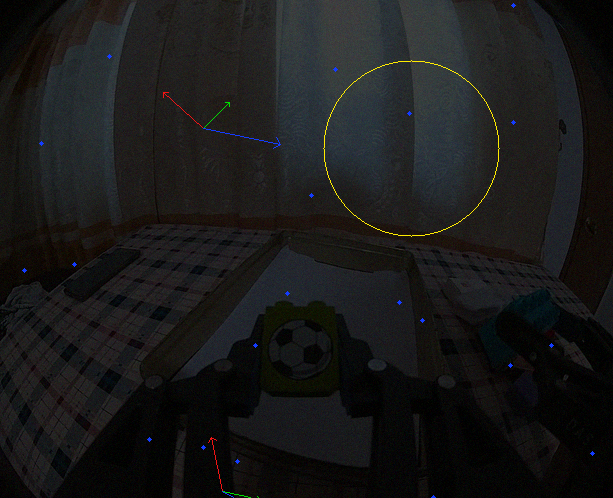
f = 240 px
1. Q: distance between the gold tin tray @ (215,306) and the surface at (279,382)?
Around 14.6 cm.
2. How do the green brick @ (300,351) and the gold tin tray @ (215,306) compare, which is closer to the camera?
The green brick.
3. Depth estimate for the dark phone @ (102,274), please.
Around 28.4 cm.
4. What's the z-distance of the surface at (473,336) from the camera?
Around 22.0 cm.
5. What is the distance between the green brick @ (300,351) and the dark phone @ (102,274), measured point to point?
Around 37.9 cm.
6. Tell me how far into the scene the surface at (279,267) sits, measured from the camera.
Around 32.6 cm.
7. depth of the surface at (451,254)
Around 44.0 cm.
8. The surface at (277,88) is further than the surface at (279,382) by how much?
Around 25.8 cm.
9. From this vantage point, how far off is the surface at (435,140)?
Around 36.0 cm.
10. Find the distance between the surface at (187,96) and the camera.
Around 36.3 cm.
